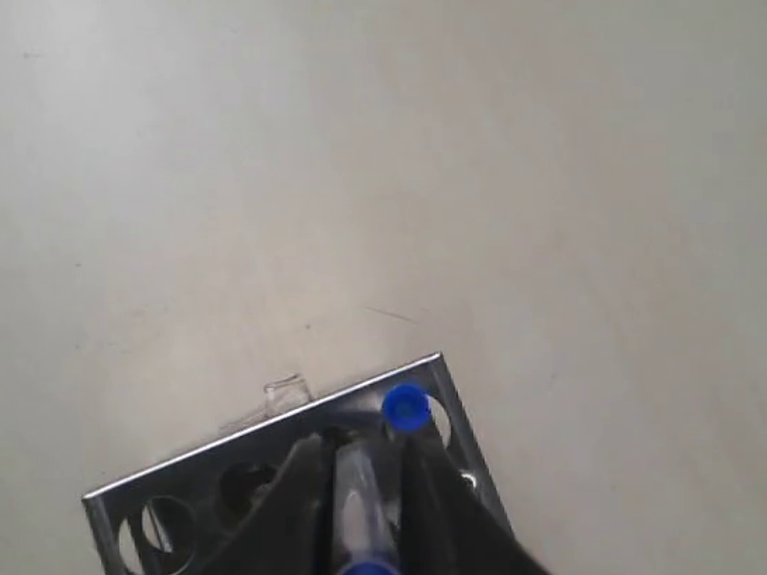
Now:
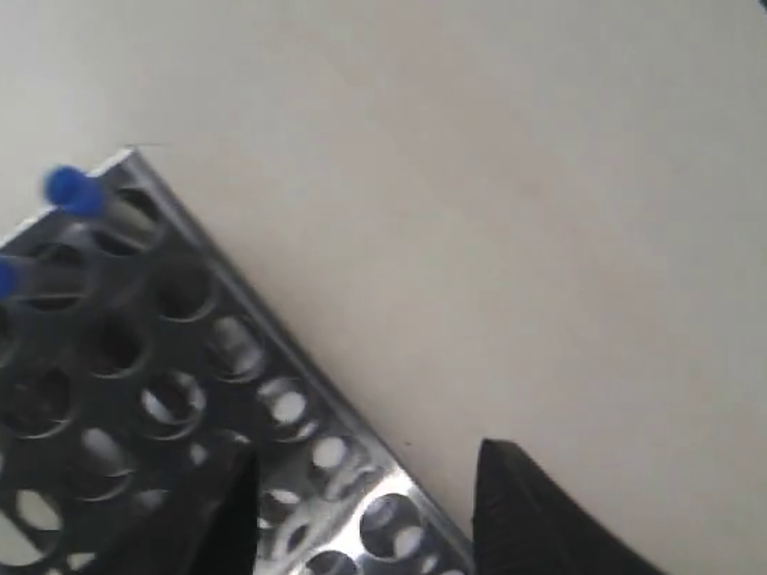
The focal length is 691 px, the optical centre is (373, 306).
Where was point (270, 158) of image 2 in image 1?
[513, 367]
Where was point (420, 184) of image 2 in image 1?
[653, 441]
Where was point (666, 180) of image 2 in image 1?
out of view
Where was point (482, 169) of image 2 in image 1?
[721, 445]
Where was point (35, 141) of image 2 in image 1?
[310, 287]
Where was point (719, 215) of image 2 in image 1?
out of view
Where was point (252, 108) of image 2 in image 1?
[511, 315]
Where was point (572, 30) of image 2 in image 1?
out of view
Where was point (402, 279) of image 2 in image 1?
[609, 533]
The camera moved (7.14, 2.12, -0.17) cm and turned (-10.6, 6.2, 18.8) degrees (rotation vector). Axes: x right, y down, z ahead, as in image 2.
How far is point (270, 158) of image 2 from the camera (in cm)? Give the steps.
Match in image 1: (513, 367)
Lens distortion: small
Corrected for the turn = (513, 367) rotated by (10.6, -6.2, -18.8) degrees = (430, 205)
Shift in x = 430 − 270 = 160 px
Pixels from centre = 430 − 373 = 57 px
Depth = (focal length × move right − pixels from centre × move ahead) / shift = (691 × 7.14 − 57 × (-0.17)) / 160 = (4933.74 − (-9.69)) / 160 = 4943.43 / 160 = 30.9 cm
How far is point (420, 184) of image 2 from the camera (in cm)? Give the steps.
Match in image 1: (653, 441)
Lens distortion: small
Corrected for the turn = (653, 441) rotated by (10.6, -6.2, -18.8) degrees = (575, 230)
Shift in x = 575 − 420 = 155 px
Pixels from centre = 575 − 373 = 202 px
Depth = (focal length × move right − pixels from centre × move ahead) / shift = (691 × 7.14 − 202 × (-0.17)) / 155 = (4933.74 − (-34.34)) / 155 = 4968.08 / 155 = 32.1 cm
